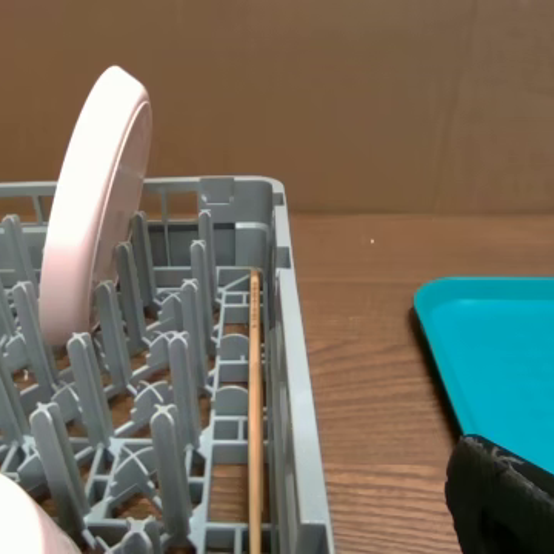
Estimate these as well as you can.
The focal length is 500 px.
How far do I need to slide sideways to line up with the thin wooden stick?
Right: 3.4 centimetres
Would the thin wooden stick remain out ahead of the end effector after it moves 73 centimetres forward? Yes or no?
No
